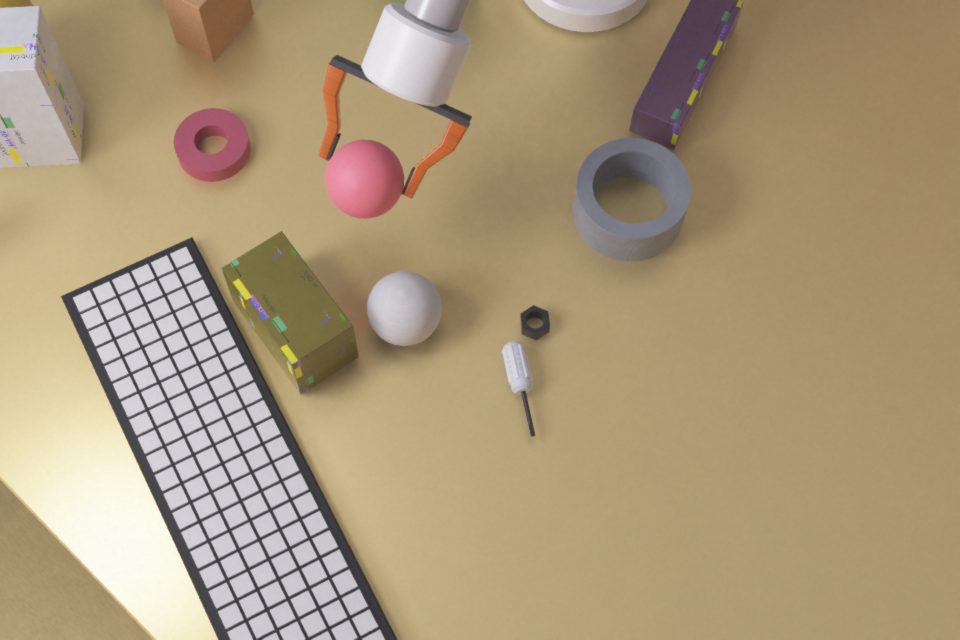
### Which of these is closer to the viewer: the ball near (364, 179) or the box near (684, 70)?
The ball is in front.

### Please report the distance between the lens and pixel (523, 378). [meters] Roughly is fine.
It's about 1.2 meters away.

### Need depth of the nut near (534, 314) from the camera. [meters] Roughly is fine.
About 1.3 meters.

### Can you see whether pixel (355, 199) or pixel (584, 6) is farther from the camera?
Pixel (584, 6) is deeper.

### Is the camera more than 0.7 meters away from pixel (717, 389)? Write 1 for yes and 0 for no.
1

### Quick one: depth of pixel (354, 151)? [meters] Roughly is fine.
1.2 meters.

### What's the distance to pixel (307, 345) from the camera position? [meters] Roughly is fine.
Its depth is about 1.2 meters.

